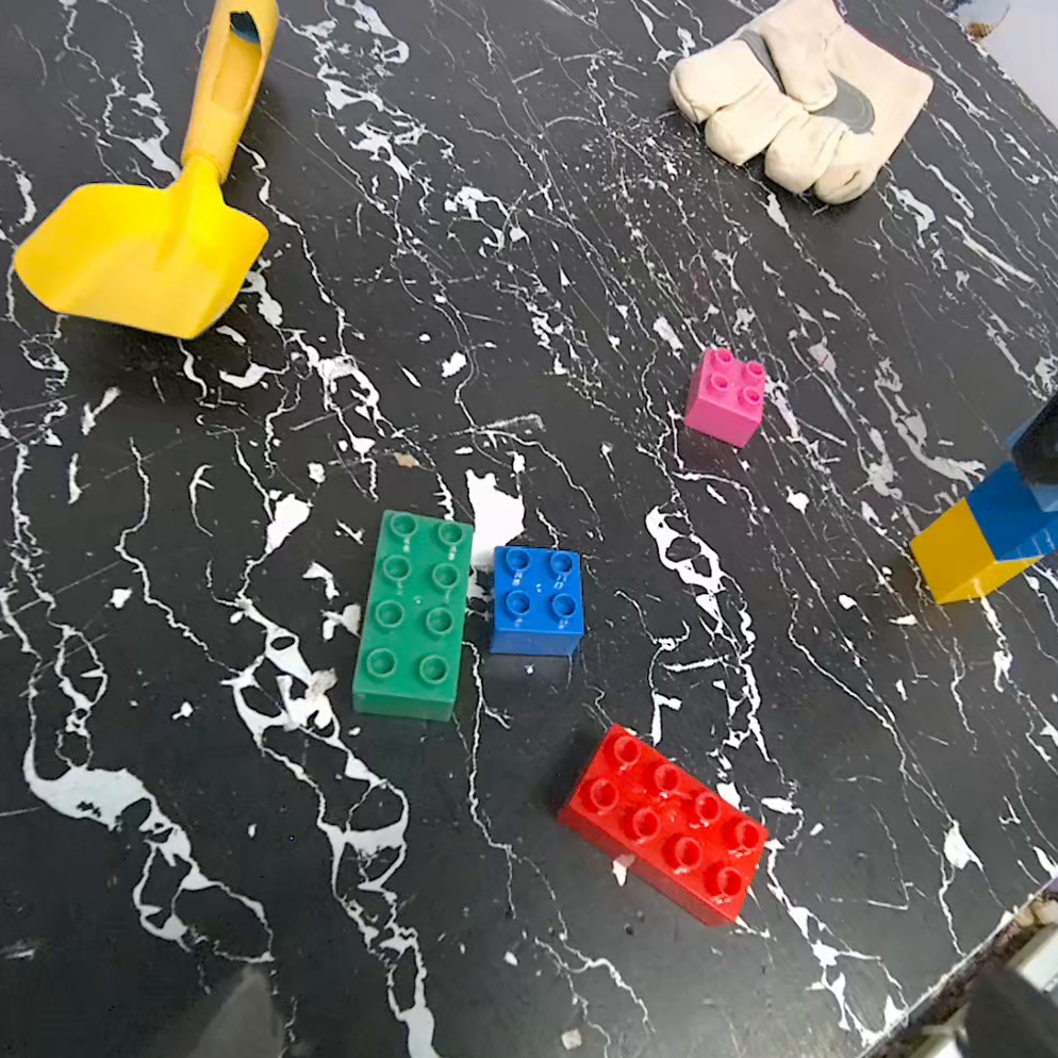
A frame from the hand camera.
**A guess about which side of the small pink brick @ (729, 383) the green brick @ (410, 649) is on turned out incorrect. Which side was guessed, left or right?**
Right

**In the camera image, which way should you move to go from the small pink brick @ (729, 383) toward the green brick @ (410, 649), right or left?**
Left

